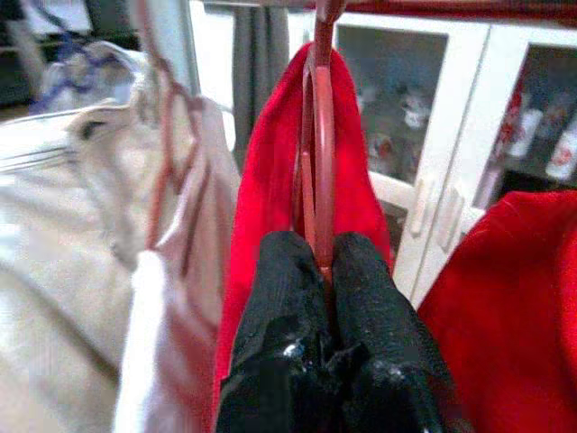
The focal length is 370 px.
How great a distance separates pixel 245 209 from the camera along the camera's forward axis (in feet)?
0.524

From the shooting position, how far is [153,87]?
12.90 inches

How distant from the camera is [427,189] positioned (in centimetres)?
77.0

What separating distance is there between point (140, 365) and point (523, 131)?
73.6 cm

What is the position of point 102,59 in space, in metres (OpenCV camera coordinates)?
(-0.182, -0.149, 0.356)

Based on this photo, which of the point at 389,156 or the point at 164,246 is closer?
the point at 164,246

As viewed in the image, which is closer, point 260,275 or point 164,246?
point 260,275

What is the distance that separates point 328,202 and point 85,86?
1.268 feet

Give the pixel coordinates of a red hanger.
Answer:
(317, 180)

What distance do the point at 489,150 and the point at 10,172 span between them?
0.708m

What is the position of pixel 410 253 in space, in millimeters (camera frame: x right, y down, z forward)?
(292, 100, 865)

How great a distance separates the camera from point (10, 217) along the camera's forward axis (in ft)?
0.793

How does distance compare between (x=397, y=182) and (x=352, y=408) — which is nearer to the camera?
(x=352, y=408)

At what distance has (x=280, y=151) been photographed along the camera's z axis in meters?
0.171

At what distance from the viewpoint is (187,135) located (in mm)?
303

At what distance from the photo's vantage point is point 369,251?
0.085 m

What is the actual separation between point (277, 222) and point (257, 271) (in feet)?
0.276

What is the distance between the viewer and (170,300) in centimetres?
18.4
